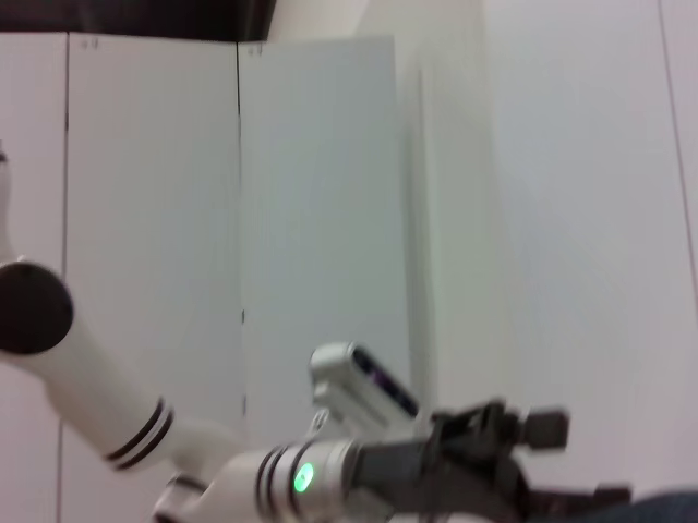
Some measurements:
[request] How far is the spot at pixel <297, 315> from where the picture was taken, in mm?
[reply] About 1563 mm.
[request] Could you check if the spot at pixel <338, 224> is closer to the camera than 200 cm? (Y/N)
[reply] Y.
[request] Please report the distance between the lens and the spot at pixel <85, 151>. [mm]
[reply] About 1554 mm.
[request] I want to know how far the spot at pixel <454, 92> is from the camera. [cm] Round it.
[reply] About 128 cm.
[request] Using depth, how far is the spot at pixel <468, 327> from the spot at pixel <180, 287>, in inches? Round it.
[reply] About 28 in.
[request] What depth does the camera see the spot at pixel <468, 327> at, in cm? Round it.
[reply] About 126 cm.
